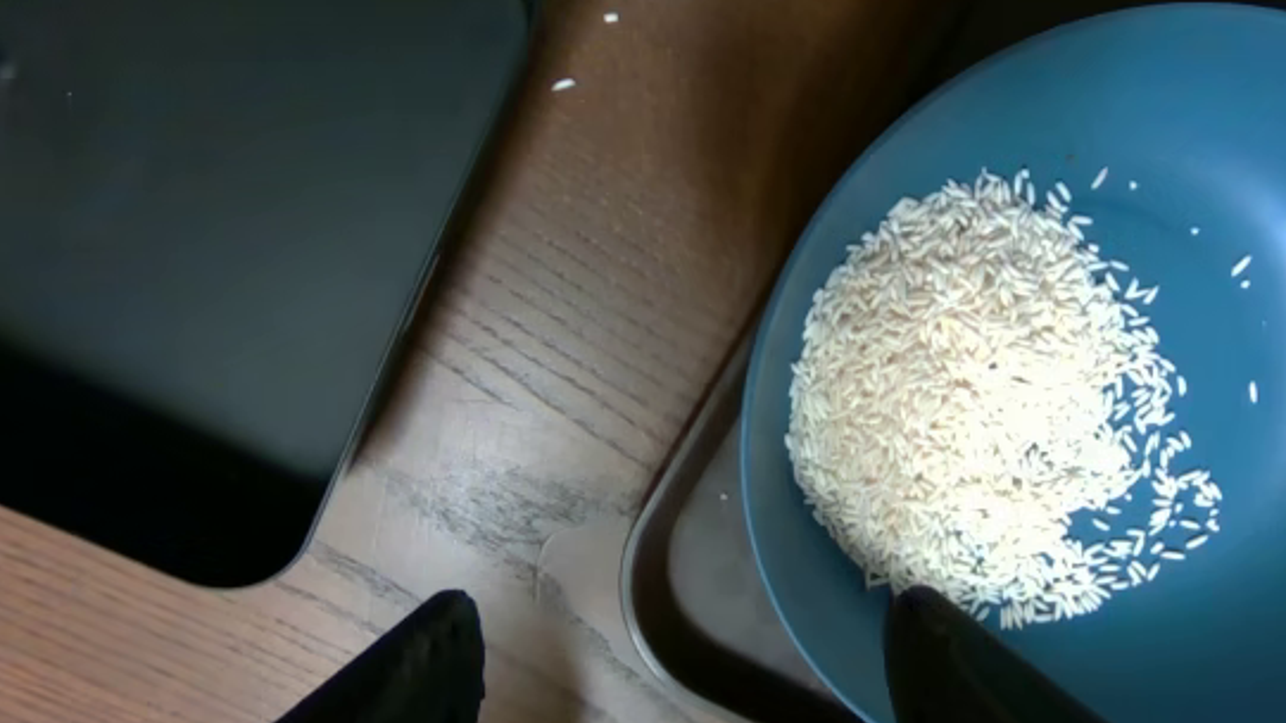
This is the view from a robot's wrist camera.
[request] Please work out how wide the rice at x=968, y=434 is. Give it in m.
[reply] approx. 0.11 m
